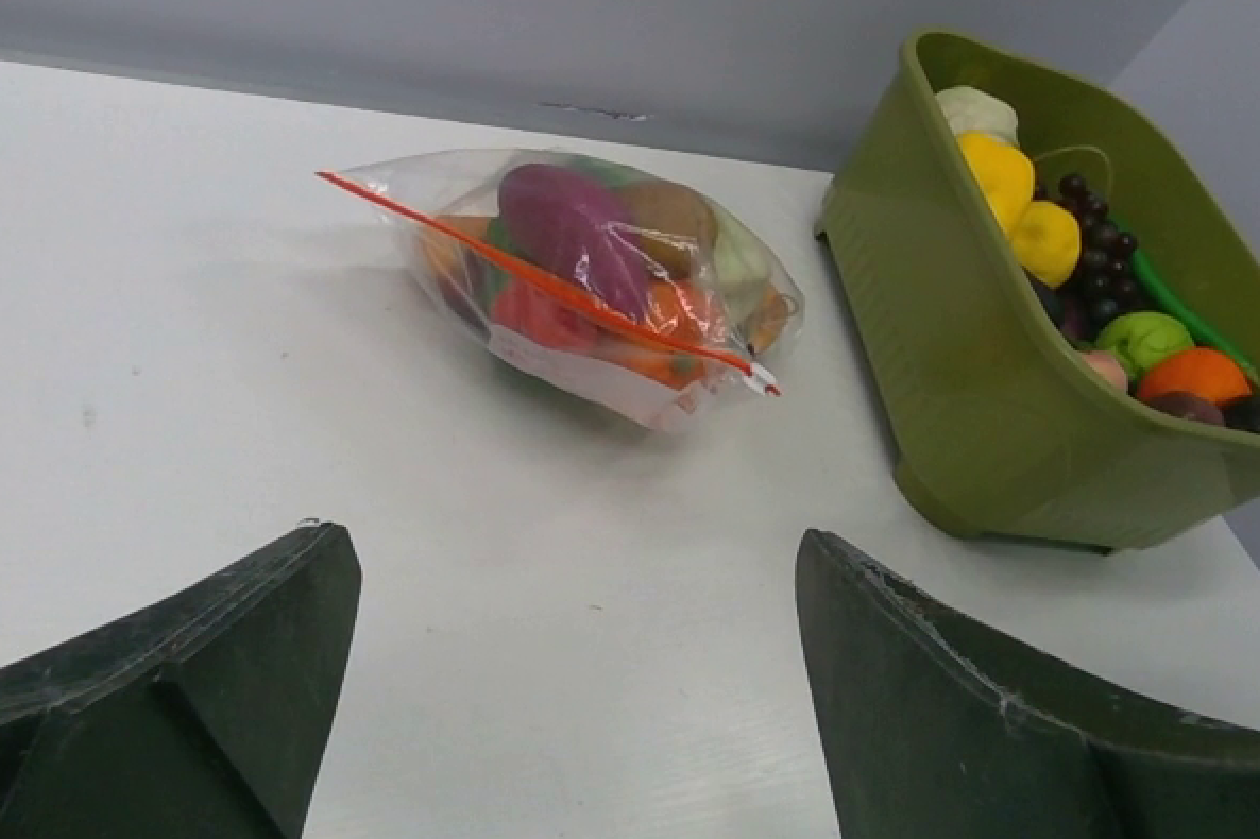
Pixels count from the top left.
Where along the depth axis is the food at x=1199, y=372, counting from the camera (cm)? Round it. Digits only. 63
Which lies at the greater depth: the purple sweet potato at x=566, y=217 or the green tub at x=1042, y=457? green tub
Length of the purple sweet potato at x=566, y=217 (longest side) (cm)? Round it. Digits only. 9
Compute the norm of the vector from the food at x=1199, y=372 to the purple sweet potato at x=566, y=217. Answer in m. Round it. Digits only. 0.47
